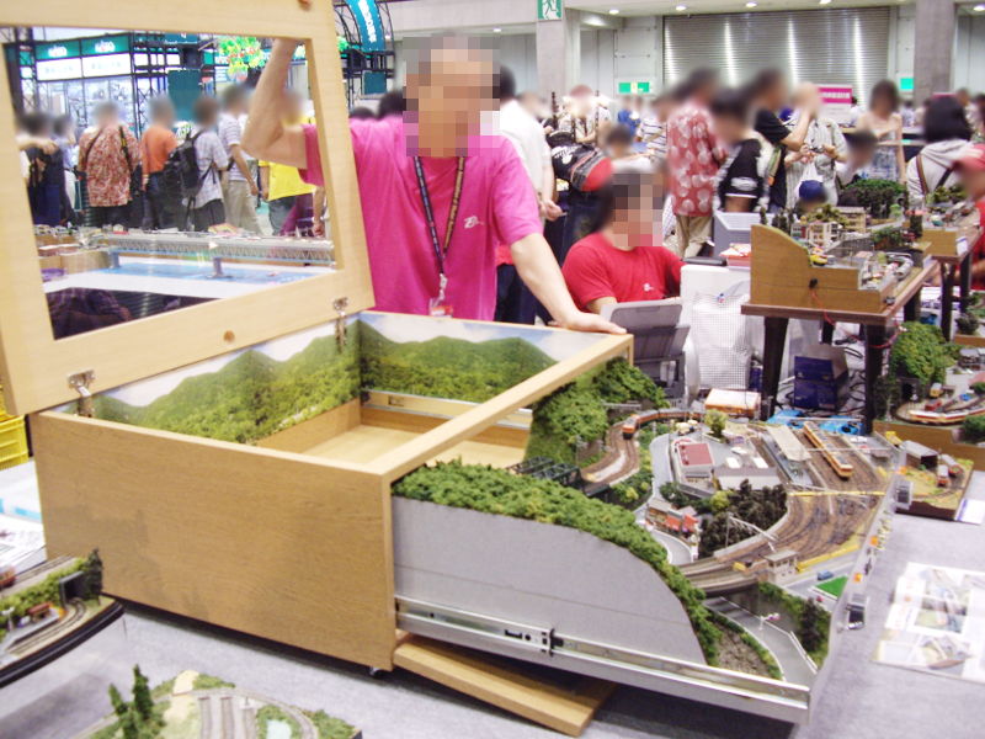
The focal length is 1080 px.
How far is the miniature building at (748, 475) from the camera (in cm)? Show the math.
Opposite edges: (714, 477), (779, 477)
Physical span ≈ 10.9 cm
Span in pixels = 779 - 714 = 65 px
Distance = focal length × physical span / span in pixels = 1080 × 10.9 / 65 = 181.1 cm
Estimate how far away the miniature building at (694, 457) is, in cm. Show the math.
Opposite edges: (675, 459), (713, 459)
Physical span ≈ 6.6 cm
Span in pixels = 713 - 675 = 38 px
Distance = focal length × physical span / span in pixels = 1080 × 6.6 / 38 = 187.6 cm
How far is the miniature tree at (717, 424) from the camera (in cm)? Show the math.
Opposite edges: (716, 411), (716, 438)
Physical span ≈ 4.4 cm
Span in pixels = 438 - 411 = 27 px
Distance = focal length × physical span / span in pixels = 1080 × 4.4 / 27 = 176.0 cm
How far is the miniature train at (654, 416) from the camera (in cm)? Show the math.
Opposite edges: (622, 437), (698, 413)
Physical span ≈ 13.4 cm
Span in pixels = √((698 - 622)² + (437 - 413)²) = 80 px
Distance = focal length × physical span / span in pixels = 1080 × 13.4 / 80 = 180.9 cm
